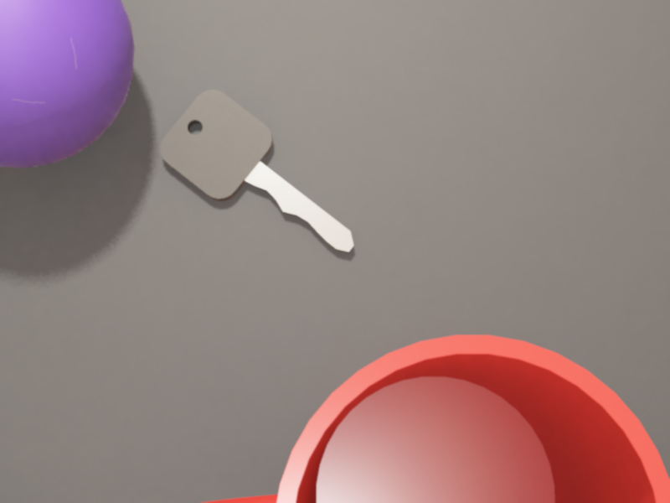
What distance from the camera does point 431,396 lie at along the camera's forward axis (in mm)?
278

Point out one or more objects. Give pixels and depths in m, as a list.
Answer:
- key [239, 161]: 0.289 m

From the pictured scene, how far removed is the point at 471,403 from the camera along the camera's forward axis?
0.912 feet

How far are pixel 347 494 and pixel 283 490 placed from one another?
0.099 metres

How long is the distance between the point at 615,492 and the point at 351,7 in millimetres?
152

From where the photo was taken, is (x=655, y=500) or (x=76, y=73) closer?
(x=655, y=500)

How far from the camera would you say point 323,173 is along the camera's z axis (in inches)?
11.49

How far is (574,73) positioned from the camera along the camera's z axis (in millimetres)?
294

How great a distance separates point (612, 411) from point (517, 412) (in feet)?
0.323

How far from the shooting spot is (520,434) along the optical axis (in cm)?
27.6

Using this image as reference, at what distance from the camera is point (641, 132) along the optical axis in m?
0.292

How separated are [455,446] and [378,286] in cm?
4.5

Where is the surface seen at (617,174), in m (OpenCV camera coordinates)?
(0.074, -0.020, 0.290)

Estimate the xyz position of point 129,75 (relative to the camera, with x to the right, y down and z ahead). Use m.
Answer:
(-0.050, -0.043, 0.269)

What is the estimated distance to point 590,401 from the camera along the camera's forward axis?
18.5 centimetres

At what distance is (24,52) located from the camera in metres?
0.243

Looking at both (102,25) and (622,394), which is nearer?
(102,25)

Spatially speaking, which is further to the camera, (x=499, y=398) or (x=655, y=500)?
(x=499, y=398)
